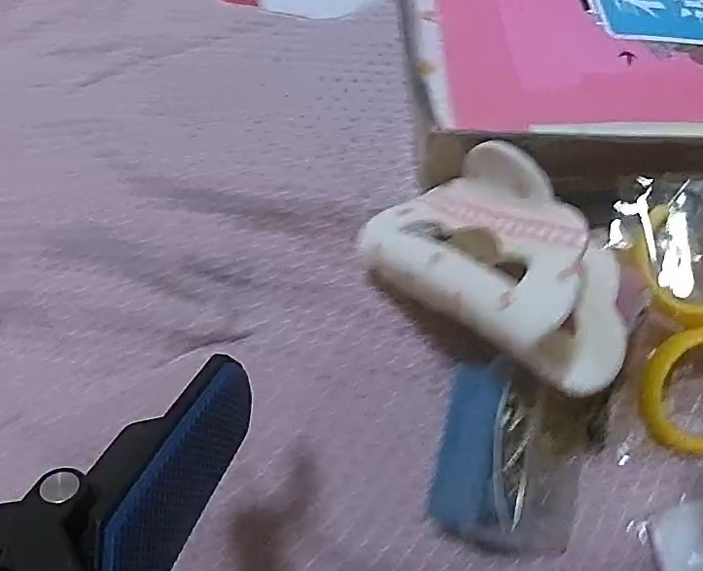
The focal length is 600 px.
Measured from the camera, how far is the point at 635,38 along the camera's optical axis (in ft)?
0.67

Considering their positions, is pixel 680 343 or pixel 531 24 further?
pixel 531 24

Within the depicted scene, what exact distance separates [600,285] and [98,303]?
0.14m

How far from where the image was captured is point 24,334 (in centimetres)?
17.4

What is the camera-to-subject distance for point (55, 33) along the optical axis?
227 mm

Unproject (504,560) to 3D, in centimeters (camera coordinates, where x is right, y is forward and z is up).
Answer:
(3.5, 13.9, -7.2)

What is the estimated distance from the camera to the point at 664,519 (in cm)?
13.6

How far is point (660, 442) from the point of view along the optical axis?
0.483 ft

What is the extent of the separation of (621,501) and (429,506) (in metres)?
0.05

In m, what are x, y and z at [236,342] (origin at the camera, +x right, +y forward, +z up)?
(-0.033, 0.169, -0.017)

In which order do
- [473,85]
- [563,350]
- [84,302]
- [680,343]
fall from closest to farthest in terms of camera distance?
[563,350] → [680,343] → [84,302] → [473,85]

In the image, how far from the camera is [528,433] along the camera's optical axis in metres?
0.13

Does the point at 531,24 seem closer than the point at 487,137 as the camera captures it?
No

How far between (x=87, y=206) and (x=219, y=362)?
0.344 ft

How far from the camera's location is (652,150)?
14.4 centimetres

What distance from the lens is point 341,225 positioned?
0.591 feet

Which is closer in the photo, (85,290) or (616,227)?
(616,227)

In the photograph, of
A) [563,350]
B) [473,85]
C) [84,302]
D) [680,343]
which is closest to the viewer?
[563,350]

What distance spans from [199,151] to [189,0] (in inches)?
3.27

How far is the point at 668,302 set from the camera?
14.2cm

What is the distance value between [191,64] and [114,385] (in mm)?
120

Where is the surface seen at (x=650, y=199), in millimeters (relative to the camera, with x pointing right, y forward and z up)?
(82, 150, 23)

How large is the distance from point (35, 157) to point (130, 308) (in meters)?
0.08
